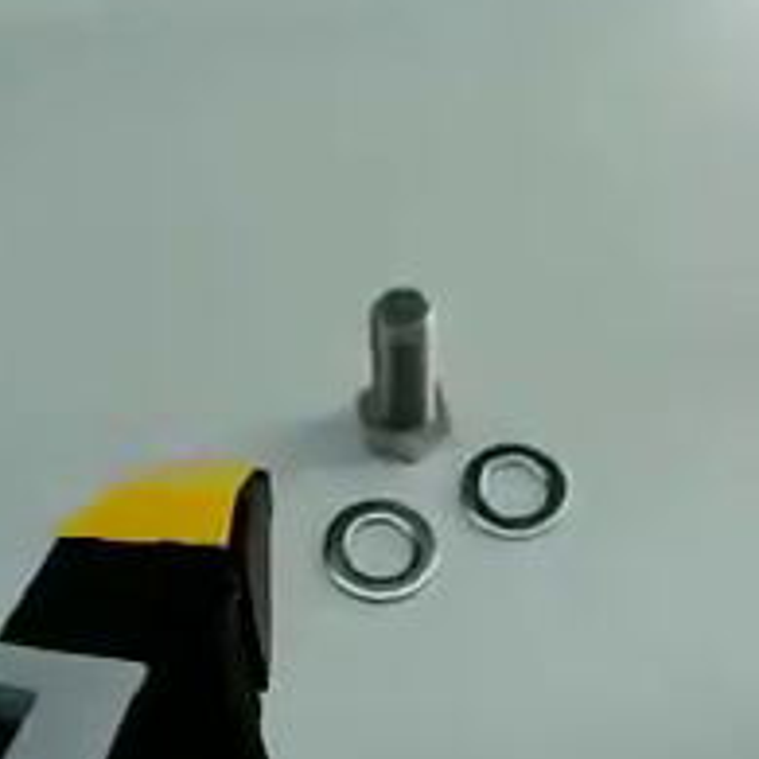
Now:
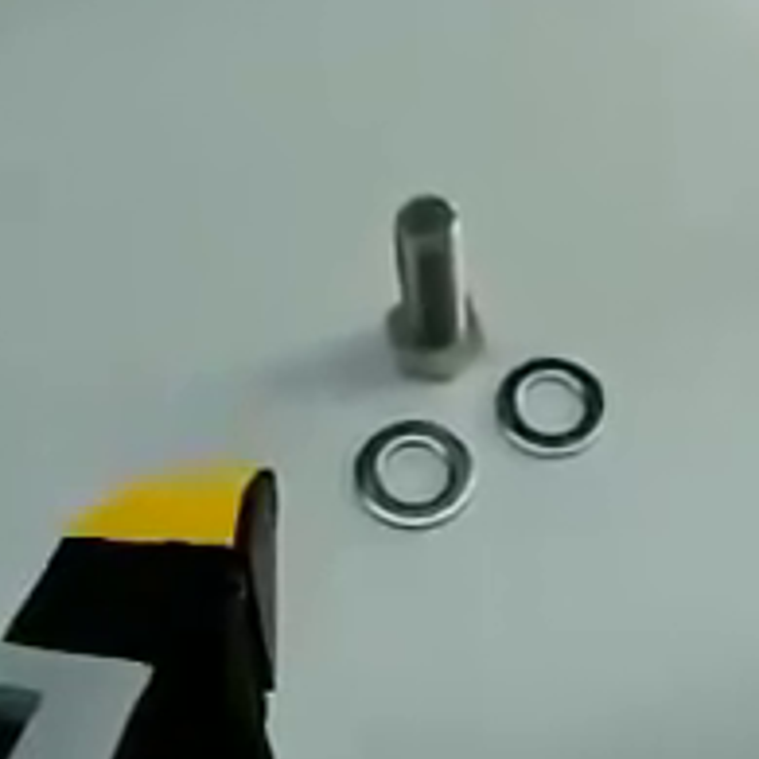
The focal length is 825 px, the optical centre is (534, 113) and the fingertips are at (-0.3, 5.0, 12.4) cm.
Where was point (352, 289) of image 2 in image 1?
[322, 371]
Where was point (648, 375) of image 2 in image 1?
[612, 459]
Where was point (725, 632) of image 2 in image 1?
[702, 691]
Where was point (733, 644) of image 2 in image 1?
[709, 702]
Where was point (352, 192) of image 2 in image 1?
[326, 274]
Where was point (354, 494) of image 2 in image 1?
[322, 565]
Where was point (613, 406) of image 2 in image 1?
[574, 492]
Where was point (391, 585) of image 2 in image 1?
[361, 651]
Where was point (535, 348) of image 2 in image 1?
[500, 434]
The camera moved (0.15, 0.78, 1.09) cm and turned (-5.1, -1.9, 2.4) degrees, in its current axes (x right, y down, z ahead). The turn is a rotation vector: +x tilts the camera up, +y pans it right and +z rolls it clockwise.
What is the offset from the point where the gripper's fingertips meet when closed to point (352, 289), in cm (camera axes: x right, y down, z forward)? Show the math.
Match in image 1: (322, 371)
Lens distortion: too large to triangulate
Estimated depth ≈ 28.5 cm
Right of the camera ≈ -6.5 cm
Down from the camera ≈ 6.3 cm
From the fingertips = (right, down, depth) - fingertips = (-6.5, 6.3, 28.5) - (-0.3, 5.0, 12.4) = (-6.2, 1.3, 16.1) cm
Is that point where the fingertips would close? no
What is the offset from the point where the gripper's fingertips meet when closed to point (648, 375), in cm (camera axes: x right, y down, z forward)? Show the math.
Match in image 1: (612, 459)
Lens distortion: too large to triangulate
Estimated depth ≈ 26.8 cm
Right of the camera ≈ 3.8 cm
Down from the camera ≈ 8.9 cm
From the fingertips = (right, down, depth) - fingertips = (3.8, 8.9, 26.8) - (-0.3, 5.0, 12.4) = (4.1, 3.9, 14.4) cm
Is that point where the fingertips would close? no
